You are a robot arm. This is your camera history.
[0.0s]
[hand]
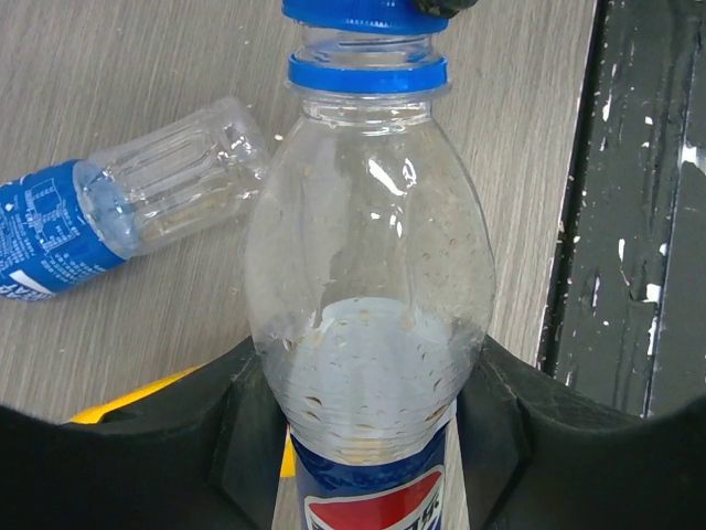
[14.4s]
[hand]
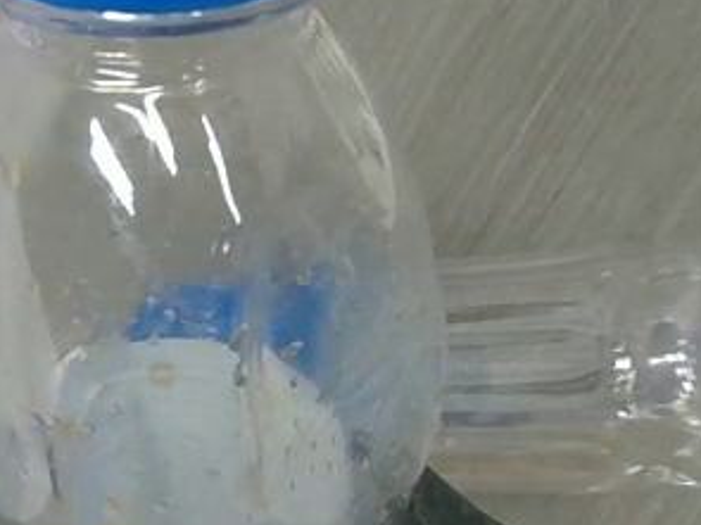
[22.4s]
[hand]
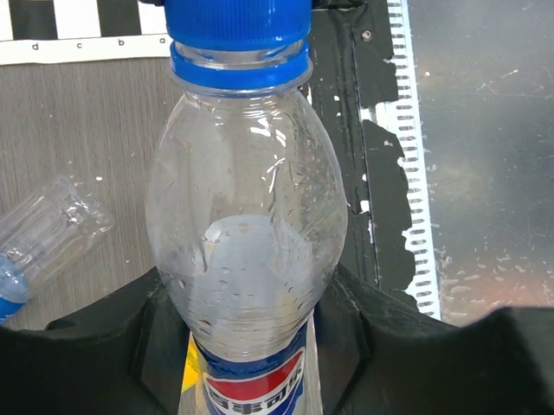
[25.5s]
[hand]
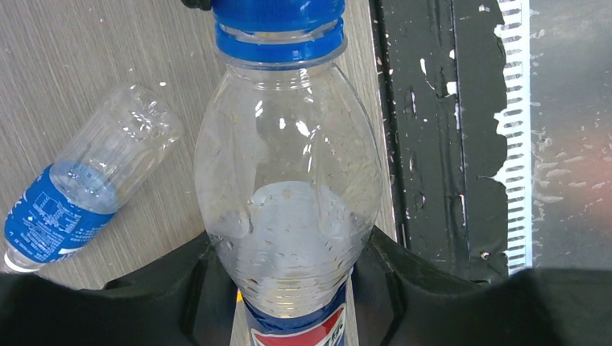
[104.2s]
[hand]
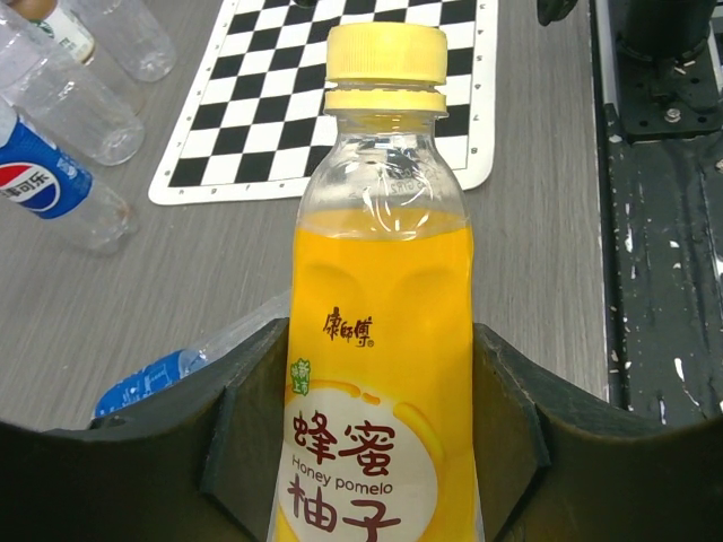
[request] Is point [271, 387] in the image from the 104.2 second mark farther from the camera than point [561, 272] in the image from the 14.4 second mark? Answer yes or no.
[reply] No.
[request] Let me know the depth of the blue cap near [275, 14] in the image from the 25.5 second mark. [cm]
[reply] 6.8 centimetres.
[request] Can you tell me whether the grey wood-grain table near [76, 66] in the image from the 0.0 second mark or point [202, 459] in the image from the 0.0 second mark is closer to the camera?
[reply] Point [202, 459] in the image from the 0.0 second mark.
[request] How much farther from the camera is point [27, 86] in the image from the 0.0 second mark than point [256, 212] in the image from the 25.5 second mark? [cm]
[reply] 24.2 centimetres.
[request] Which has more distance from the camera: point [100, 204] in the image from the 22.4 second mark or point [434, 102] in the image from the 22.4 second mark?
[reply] Point [434, 102] in the image from the 22.4 second mark.
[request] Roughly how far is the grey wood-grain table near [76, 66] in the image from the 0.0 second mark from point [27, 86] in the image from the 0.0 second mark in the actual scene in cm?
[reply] 3.5 centimetres.
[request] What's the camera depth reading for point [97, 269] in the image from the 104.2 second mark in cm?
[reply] 47.7 centimetres.
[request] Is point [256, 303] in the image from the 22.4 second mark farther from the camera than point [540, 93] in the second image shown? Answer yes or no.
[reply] No.
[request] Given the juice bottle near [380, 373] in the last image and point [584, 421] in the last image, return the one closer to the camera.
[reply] Point [584, 421] in the last image.
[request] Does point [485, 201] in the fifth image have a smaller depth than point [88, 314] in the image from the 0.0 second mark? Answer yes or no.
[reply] No.
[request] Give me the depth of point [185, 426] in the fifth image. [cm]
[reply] 7.1 centimetres.
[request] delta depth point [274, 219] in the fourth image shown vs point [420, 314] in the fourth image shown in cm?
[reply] 2.9 centimetres.
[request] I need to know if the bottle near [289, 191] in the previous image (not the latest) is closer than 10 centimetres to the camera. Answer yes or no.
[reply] Yes.
